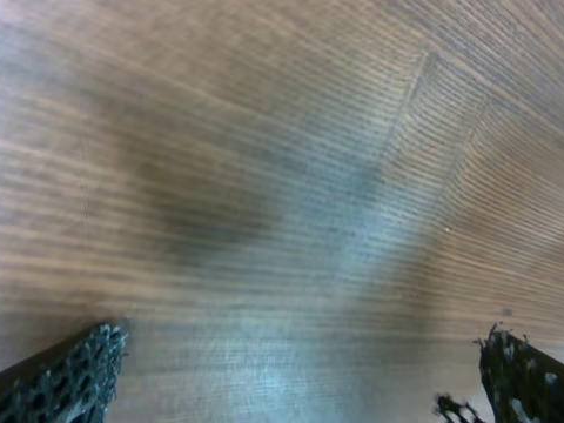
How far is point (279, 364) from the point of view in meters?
0.13

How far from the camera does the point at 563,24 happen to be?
14.3 cm

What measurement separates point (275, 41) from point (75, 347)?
3.27 inches

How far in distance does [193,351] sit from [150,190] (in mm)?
51

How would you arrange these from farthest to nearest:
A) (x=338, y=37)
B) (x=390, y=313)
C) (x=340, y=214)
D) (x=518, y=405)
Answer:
(x=390, y=313)
(x=340, y=214)
(x=338, y=37)
(x=518, y=405)

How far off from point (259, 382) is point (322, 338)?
2.7cm

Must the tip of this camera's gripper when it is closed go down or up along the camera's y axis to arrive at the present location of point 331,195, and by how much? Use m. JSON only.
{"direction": "up", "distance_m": 0.039}

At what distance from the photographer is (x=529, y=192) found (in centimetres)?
16.9

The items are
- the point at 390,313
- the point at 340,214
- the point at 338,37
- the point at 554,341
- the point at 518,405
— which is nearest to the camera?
the point at 518,405

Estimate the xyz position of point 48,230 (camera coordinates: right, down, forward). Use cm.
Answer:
(-5.2, 0.4, 8.8)

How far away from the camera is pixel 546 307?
0.718ft

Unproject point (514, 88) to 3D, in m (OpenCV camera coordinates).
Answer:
(0.090, -0.048, 0.142)

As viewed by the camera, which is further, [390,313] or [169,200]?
[390,313]

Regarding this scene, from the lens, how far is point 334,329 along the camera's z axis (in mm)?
140

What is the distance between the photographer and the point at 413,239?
14.3cm

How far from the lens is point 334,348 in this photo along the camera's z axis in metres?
0.14

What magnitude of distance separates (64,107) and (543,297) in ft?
0.81

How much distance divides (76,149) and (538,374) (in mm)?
106

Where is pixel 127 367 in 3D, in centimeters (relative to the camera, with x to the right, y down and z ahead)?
(-4.2, 4.3, 10.7)

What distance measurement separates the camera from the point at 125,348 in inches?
4.13

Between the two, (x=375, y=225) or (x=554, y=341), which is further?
(x=554, y=341)

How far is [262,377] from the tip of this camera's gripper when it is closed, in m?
0.04

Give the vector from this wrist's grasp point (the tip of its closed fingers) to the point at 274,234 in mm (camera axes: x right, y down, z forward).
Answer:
(-7, -27, 19)

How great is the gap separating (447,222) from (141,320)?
0.12 meters

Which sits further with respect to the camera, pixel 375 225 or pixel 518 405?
pixel 375 225

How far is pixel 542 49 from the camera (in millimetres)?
142

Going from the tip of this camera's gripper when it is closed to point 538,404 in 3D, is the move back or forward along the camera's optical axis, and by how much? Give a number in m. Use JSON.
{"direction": "back", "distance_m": 0.023}
